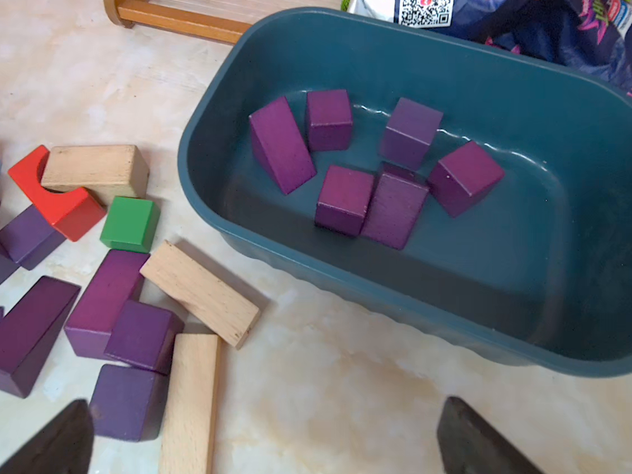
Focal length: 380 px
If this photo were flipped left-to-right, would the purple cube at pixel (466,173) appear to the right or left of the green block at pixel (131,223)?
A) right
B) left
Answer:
B
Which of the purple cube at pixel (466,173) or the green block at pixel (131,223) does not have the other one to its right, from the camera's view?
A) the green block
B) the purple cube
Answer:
B
